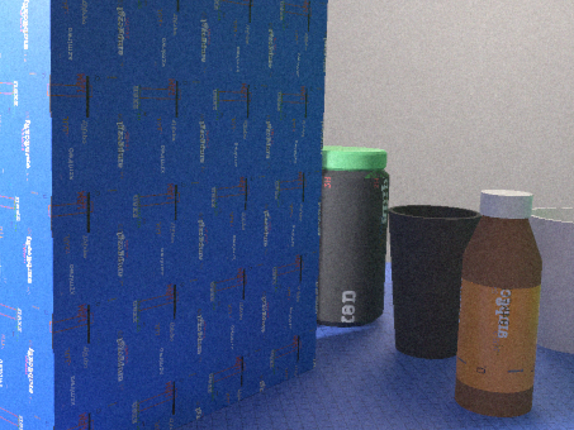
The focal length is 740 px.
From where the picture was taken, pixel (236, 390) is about 44.2 cm away.
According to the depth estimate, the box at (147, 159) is 37.0 cm from the camera.
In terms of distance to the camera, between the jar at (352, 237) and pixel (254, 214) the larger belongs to the jar at (352, 237).
